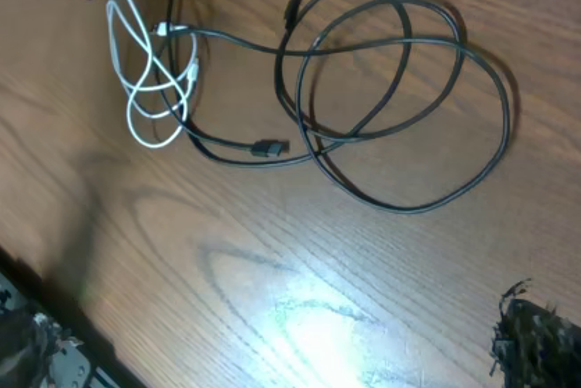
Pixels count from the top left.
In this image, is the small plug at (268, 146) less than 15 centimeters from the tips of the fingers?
No

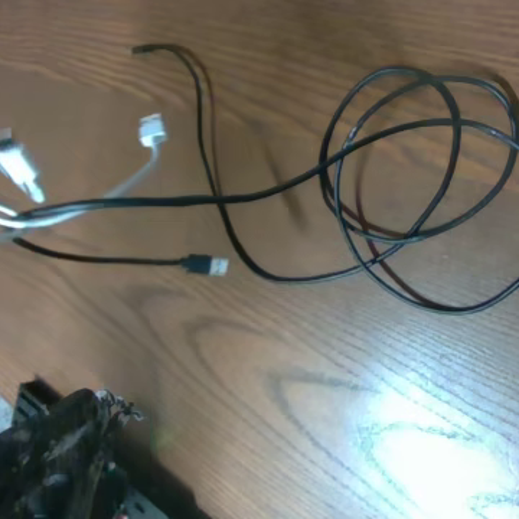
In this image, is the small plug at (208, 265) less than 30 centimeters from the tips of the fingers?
No

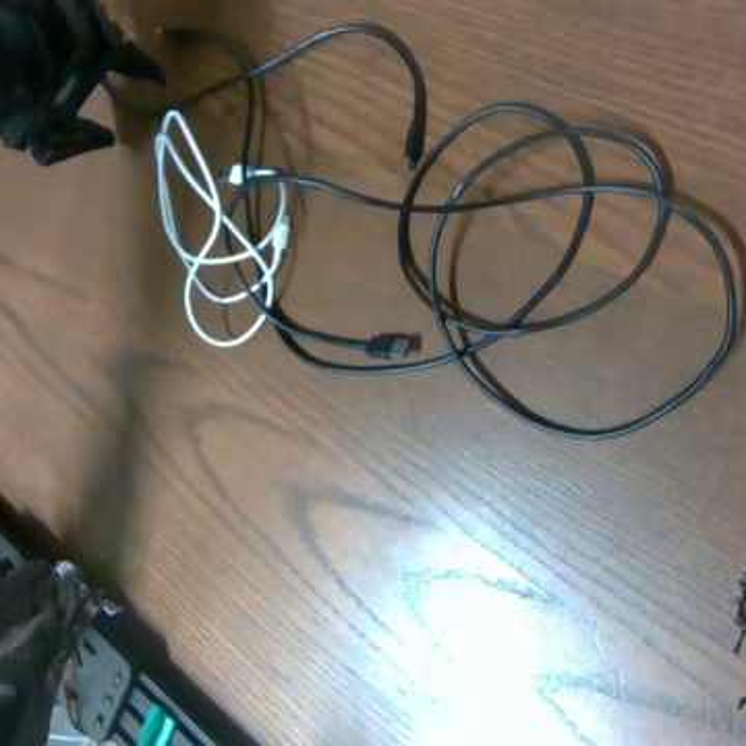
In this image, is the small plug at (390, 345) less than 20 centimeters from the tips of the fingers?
No

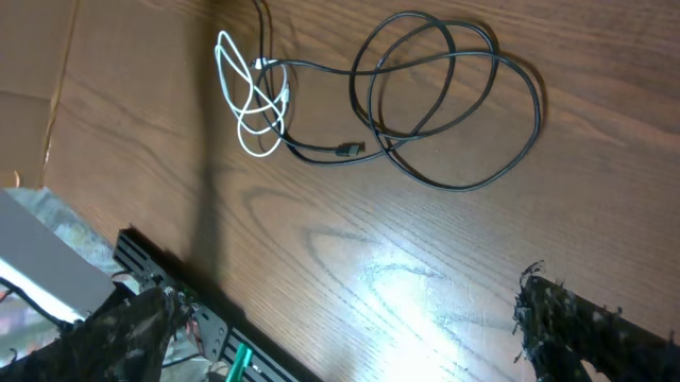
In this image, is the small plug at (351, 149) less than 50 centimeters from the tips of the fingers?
Yes

